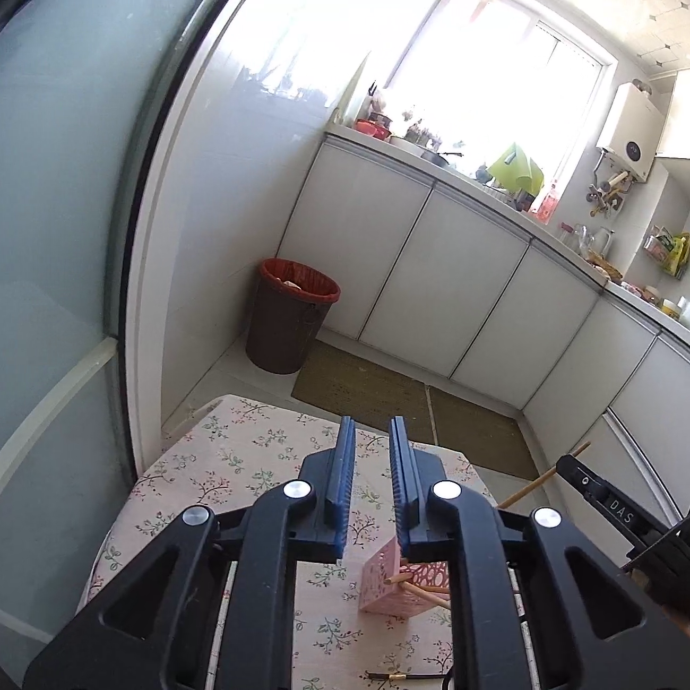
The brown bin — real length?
368 mm.
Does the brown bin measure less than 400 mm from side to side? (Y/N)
Y.
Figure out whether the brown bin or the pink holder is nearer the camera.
The pink holder.
